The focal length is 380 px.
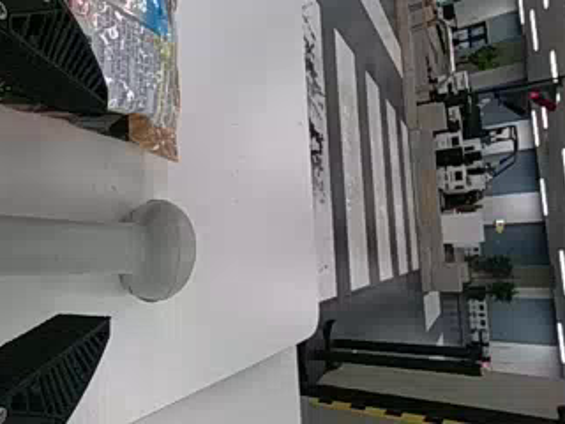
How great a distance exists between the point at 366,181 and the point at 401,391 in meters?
2.069

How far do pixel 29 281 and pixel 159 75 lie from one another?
161 mm

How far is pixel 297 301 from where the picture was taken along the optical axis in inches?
21.13

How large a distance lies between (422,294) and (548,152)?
25.734 feet

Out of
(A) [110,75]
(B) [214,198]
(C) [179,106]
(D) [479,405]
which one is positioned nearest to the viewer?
(A) [110,75]

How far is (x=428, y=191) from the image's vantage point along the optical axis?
699.7 cm

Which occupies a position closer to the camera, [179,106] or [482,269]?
[179,106]

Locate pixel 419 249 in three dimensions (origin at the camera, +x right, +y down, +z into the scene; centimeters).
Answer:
(215.5, 60.3, 627.0)

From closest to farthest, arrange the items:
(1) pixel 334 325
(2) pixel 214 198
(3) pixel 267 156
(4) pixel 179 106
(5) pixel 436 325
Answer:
(4) pixel 179 106 → (2) pixel 214 198 → (3) pixel 267 156 → (1) pixel 334 325 → (5) pixel 436 325

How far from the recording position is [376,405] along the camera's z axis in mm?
1357

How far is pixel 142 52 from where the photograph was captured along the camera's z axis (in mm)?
246

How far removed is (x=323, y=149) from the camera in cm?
287.7

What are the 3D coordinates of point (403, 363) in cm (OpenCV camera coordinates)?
(62.5, 78.7, 204.9)

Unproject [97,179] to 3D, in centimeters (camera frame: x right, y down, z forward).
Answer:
(-13.3, -2.4, 26.6)

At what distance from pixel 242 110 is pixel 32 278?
29.9cm

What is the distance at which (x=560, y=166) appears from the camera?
32.689 ft

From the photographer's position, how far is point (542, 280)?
13.440m

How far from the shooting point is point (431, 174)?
736.2 centimetres

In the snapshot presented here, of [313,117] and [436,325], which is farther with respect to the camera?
[436,325]

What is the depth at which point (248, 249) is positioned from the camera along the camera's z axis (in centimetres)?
43.7

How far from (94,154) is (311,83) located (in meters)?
2.670

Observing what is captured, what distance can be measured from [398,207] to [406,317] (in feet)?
4.573

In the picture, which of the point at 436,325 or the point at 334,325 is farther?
the point at 436,325
